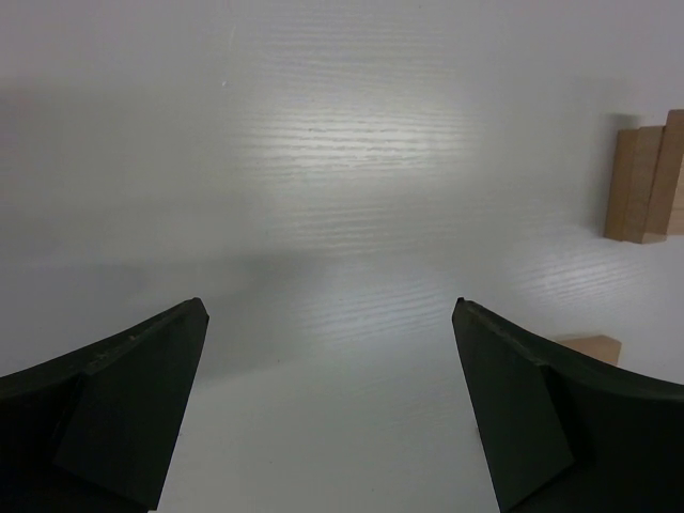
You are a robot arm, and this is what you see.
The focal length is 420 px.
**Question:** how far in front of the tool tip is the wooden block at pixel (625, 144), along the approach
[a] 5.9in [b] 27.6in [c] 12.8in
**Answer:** [a]

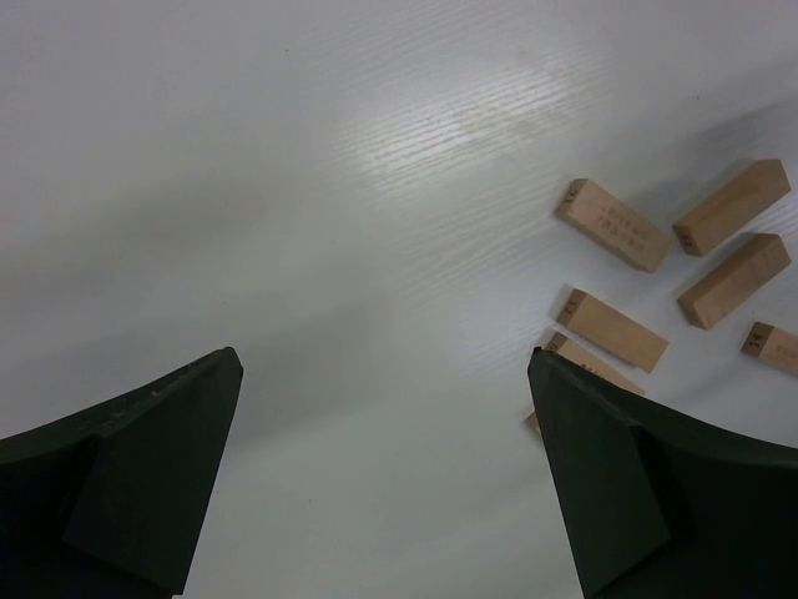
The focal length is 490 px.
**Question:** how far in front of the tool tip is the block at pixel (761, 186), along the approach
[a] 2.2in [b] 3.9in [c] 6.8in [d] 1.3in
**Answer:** [c]

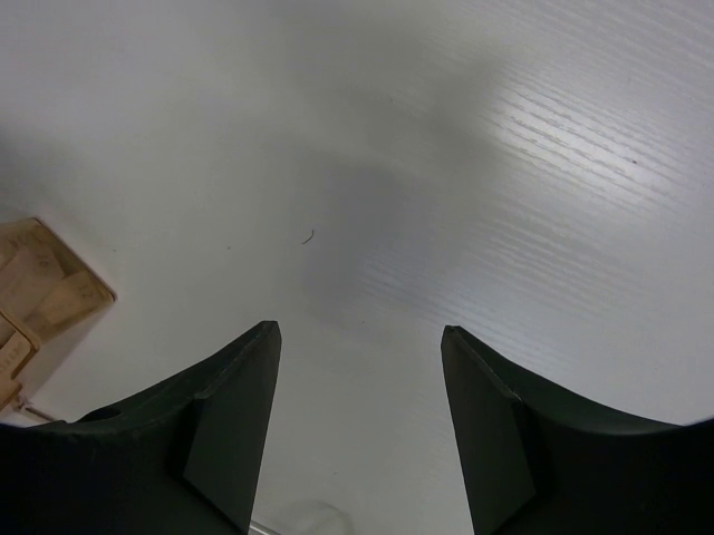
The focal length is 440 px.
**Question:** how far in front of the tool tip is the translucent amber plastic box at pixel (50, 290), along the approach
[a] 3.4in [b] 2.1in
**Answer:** [a]

